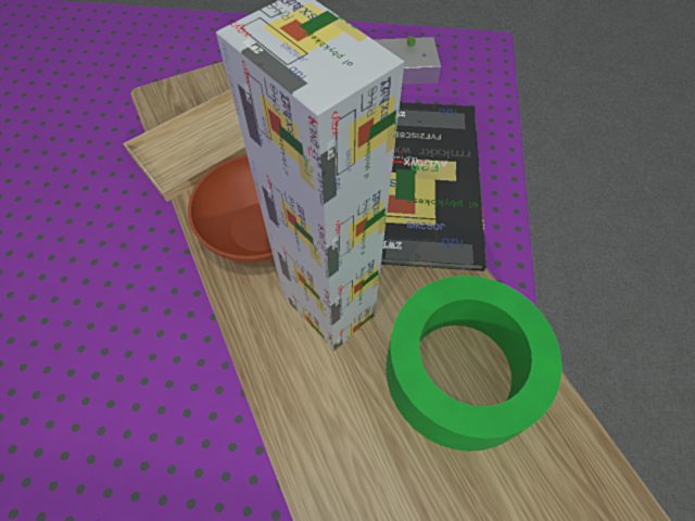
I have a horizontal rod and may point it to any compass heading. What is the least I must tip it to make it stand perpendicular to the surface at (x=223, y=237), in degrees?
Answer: 49
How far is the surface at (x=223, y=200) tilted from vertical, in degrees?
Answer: 44
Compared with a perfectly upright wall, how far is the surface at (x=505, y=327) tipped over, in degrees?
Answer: 0
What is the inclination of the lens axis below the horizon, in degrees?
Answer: 60
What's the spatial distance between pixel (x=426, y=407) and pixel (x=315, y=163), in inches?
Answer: 7
